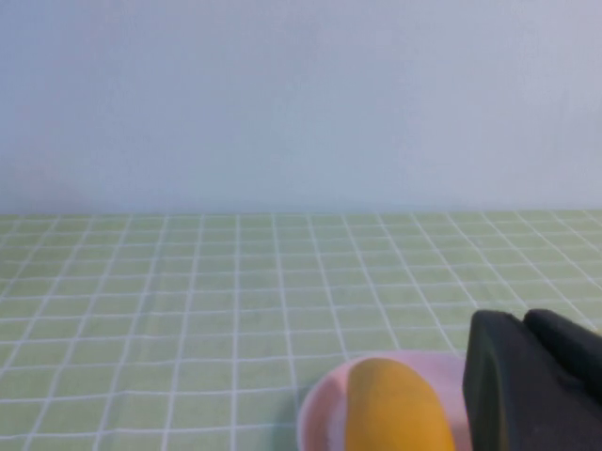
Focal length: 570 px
**Please tell me the depth of the pink plate at (324, 409) as seen from the camera. Give it in m. A rough figure will do.**
about 0.43 metres

**Report the point-to-point distance between the surface at (518, 213) and the pink plate at (324, 409). Give it in m. A rough figure will do.**
about 0.50 metres

**How far into the scene is the surface at (117, 91), counting from the camera (m)? A rough figure will do.**
about 0.71 metres

**The surface at (480, 241) and the surface at (295, 294): which one is nearer to the camera?**
the surface at (295, 294)

**Between the surface at (74, 398) and the surface at (340, 318), how much farther out is the latter (m)? A rough figure will do.**
about 0.10 metres

**In this photo, does the surface at (518, 213) lie less than 2 metres from the point the shot was taken from? Answer yes or no.**
yes

